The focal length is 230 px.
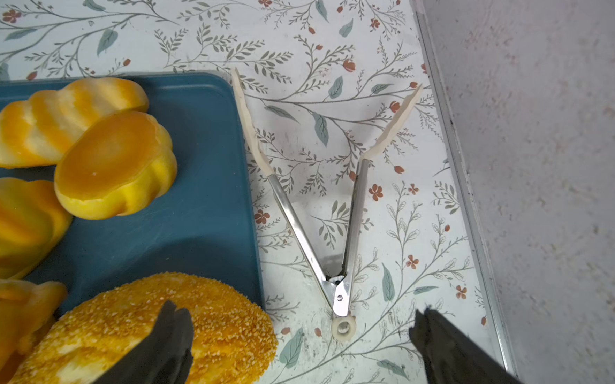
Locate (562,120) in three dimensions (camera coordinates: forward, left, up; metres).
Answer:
(0.229, -0.252, 0.066)

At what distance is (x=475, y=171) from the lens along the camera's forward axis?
0.328m

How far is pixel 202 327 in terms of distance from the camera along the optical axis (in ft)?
0.514

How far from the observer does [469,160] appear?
13.20 inches

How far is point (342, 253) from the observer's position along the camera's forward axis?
0.243m

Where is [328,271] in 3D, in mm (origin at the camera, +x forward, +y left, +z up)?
(238, -22, -75)

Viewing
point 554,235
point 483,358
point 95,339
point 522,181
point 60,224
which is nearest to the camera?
point 483,358

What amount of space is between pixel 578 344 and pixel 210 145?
0.418 meters

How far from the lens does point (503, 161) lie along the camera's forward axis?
28.8 cm

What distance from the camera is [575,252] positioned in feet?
0.754

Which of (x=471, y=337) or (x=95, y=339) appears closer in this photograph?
(x=95, y=339)

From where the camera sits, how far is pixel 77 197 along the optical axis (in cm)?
15.3

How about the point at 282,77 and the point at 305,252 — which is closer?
the point at 305,252

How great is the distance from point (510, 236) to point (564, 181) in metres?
0.084

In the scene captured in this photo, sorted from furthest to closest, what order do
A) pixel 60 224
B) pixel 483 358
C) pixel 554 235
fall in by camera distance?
pixel 554 235 > pixel 60 224 > pixel 483 358

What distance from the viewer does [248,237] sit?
227 mm

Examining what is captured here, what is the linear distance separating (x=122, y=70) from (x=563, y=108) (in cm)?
44.9

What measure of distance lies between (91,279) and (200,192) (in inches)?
4.32

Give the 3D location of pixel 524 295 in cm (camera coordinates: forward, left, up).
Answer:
(27.9, -26.0, -11.7)

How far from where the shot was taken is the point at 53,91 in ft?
0.640

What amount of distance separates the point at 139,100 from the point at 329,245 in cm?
22.2

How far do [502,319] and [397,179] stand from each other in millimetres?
231

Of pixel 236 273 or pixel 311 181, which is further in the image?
pixel 311 181
